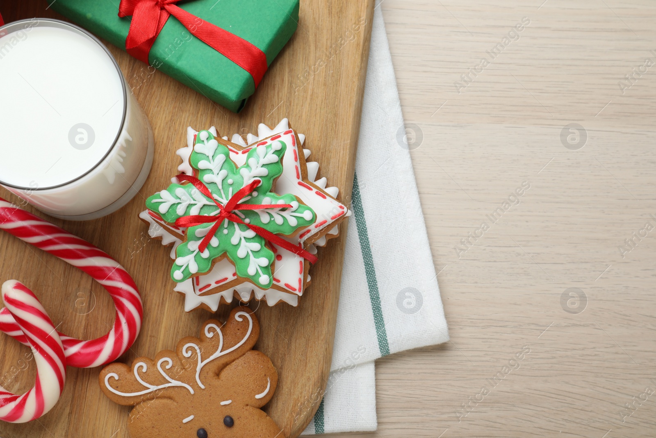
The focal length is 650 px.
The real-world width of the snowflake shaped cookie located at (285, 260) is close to 12 cm.
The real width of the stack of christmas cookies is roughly 10 cm.
